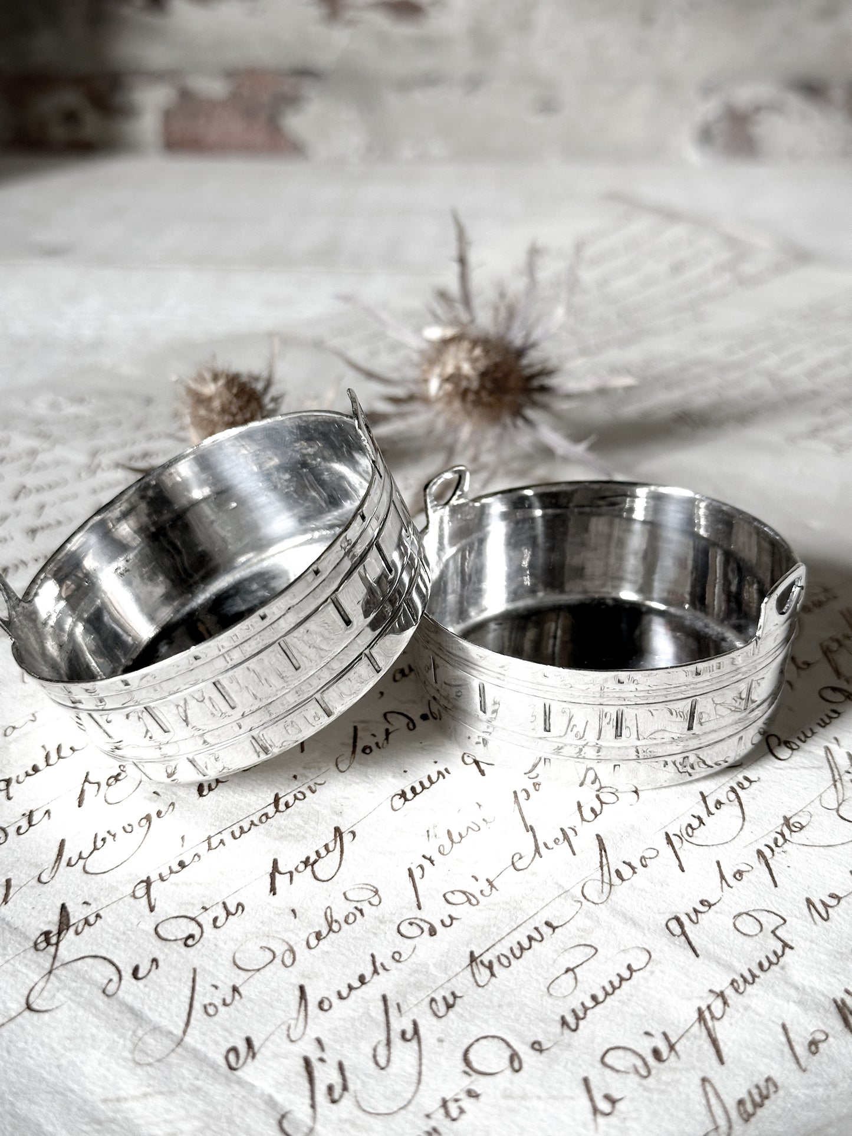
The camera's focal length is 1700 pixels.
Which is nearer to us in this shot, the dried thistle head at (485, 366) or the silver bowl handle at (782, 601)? the silver bowl handle
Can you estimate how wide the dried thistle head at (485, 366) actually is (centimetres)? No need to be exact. ~6cm
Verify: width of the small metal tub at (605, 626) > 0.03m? yep
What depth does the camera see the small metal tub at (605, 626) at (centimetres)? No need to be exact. ~30cm
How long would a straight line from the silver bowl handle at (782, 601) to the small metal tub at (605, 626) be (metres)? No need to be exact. ~0.05m
